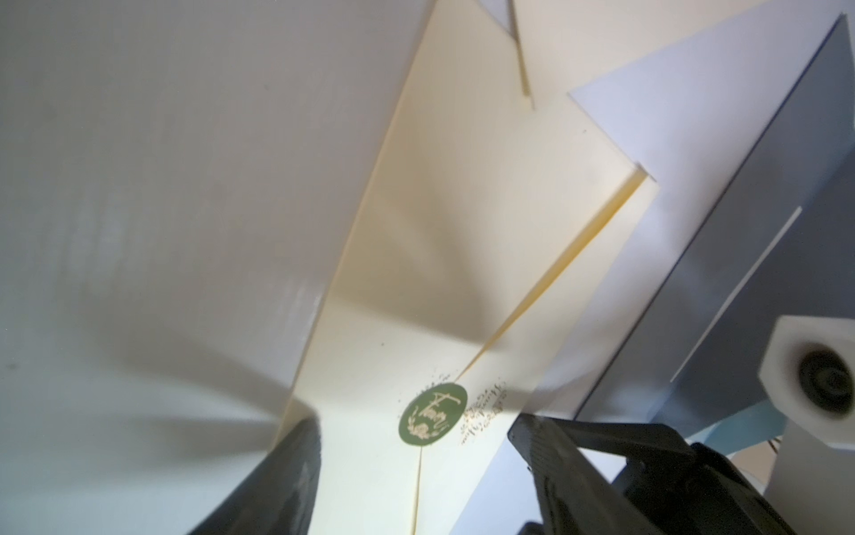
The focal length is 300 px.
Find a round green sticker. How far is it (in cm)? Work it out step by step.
Position in the image: (434, 411)
Endpoints: (403, 441), (462, 387)
Apparent span = sqrt((462 - 403)^2 + (441 - 387)^2) = 80 px
Real span: about 3.0 cm
Distance from the camera = focal length * real span / apparent span = 300 * 3.0 / 80 = 11.2 cm
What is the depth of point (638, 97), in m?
0.090
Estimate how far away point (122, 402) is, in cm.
7.1
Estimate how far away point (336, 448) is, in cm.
10.4
